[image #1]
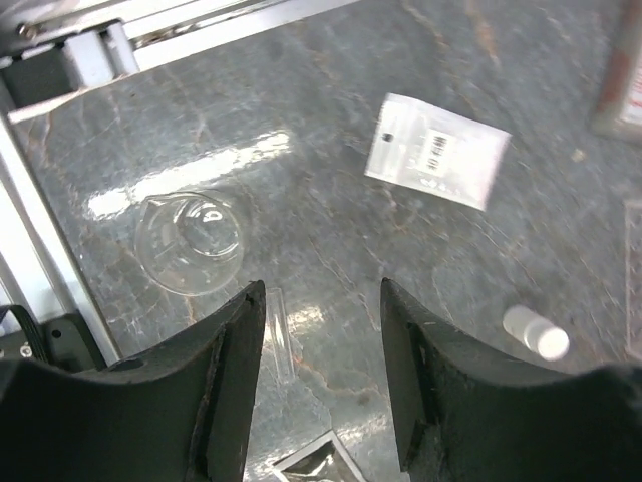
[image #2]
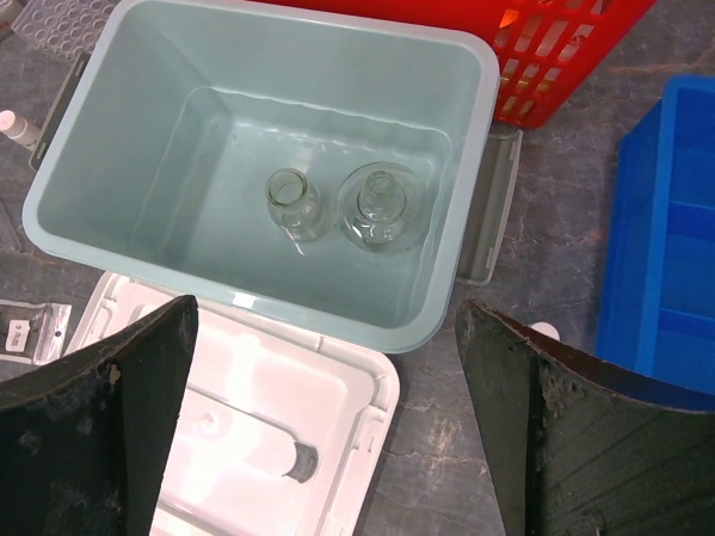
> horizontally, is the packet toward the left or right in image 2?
left
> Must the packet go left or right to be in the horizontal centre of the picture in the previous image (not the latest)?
left
